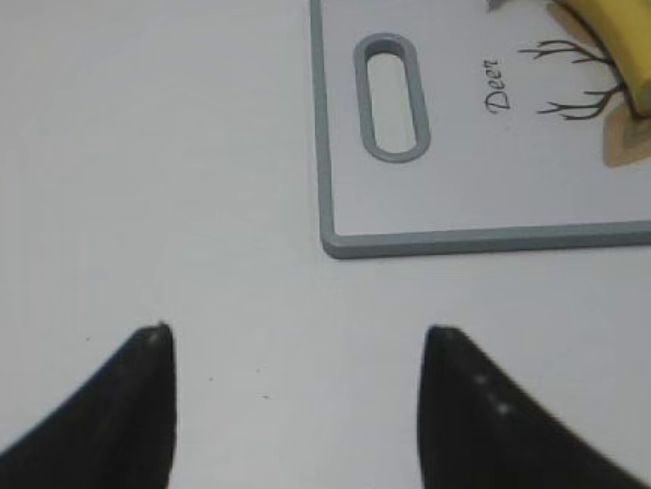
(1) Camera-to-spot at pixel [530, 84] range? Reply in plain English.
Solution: It's roughly 45.4 centimetres from the lens.
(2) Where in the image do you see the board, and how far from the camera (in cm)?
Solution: [474, 231], 39.7 centimetres
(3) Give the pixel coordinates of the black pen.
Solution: I don't see any black pen in this image.
